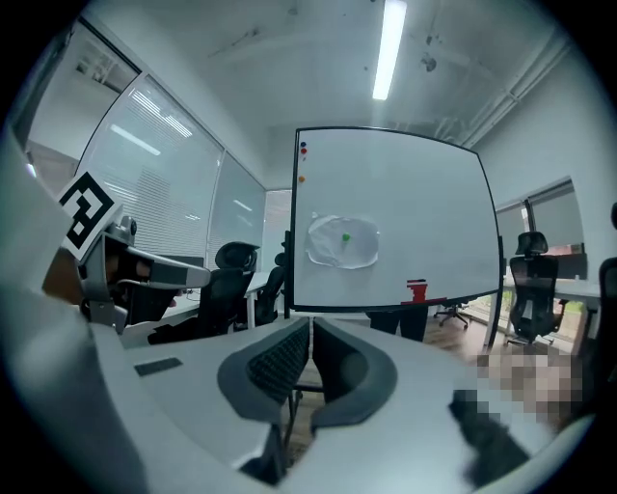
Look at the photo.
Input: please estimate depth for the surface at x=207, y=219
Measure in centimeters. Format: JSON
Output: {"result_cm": 142.0}
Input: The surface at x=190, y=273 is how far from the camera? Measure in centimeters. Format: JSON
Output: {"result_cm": 13.6}
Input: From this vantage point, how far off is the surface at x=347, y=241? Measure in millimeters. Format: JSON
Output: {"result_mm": 582}
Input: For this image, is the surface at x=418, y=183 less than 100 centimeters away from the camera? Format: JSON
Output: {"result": true}
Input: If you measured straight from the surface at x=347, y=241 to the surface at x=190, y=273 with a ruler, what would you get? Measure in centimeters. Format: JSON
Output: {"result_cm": 53.2}
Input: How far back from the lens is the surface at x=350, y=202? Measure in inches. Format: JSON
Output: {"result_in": 23.5}
